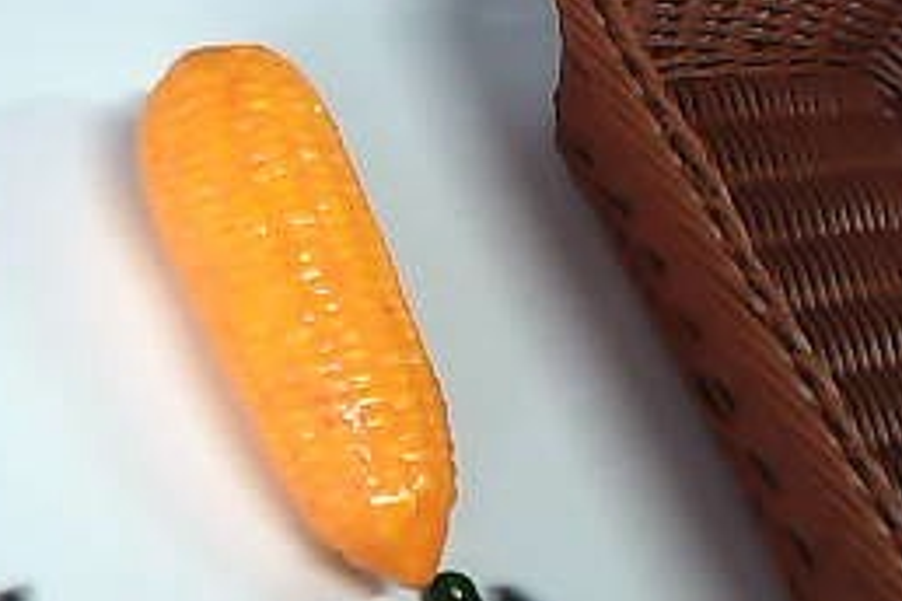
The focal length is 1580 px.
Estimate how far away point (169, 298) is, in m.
0.391
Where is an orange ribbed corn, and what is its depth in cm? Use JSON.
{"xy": [256, 200], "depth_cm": 34.9}
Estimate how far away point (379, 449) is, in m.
0.332
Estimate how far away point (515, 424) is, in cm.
40.7
